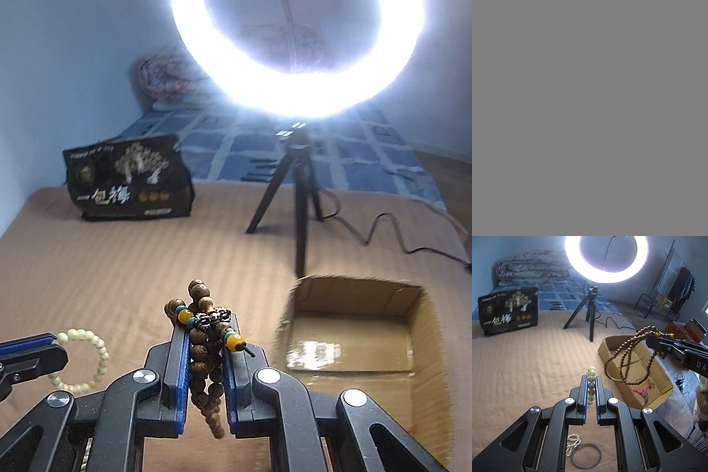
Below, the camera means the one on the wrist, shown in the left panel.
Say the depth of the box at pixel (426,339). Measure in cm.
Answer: 24.5 cm
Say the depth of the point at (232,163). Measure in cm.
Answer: 66.6 cm
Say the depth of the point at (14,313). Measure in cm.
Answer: 34.9 cm
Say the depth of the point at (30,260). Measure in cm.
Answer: 43.9 cm
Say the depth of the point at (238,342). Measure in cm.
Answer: 8.9 cm
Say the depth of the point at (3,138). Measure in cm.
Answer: 47.8 cm
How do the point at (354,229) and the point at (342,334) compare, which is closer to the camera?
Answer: the point at (342,334)
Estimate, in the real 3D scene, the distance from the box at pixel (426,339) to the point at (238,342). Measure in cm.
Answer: 27.6 cm
